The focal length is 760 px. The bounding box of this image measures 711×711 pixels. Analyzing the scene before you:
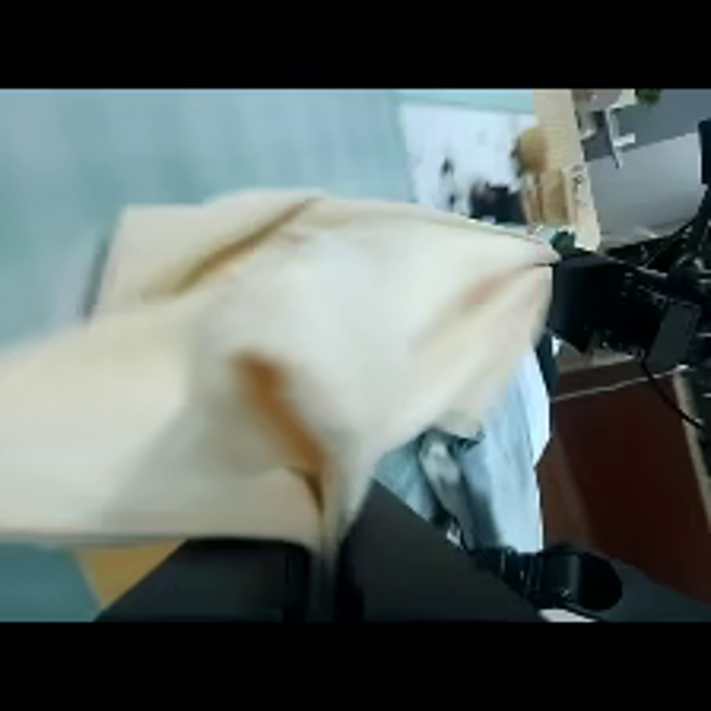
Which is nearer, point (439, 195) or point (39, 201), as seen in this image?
point (39, 201)

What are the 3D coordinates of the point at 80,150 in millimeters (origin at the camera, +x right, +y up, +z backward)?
(-136, 118, -413)

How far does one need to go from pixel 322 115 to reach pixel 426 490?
38.1cm

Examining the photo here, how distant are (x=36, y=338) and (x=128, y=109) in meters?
0.167

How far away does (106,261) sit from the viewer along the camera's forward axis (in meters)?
0.407

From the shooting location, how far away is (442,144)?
1.008m

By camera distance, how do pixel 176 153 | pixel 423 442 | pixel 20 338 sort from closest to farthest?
pixel 20 338
pixel 176 153
pixel 423 442

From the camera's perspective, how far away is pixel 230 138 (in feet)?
1.789

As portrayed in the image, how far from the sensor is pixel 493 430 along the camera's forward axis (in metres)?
0.835

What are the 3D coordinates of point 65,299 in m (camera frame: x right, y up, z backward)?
(-0.133, 0.034, -0.380)

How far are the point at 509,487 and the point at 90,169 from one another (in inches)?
23.20

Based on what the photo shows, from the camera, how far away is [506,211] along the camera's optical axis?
1.199 metres

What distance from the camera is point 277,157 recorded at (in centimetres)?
60.5

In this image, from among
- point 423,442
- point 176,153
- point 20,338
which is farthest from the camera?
point 423,442

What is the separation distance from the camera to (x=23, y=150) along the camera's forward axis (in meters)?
0.376

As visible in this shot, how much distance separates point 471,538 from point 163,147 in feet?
1.678

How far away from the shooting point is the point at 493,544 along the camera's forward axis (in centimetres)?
79.0

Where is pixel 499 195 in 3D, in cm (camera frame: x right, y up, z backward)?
(26.4, 27.1, -119.7)

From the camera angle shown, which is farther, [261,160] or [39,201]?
[261,160]

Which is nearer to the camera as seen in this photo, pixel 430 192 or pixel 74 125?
pixel 74 125

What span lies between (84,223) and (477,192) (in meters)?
0.828

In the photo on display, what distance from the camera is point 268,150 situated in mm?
593

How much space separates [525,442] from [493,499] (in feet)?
0.564
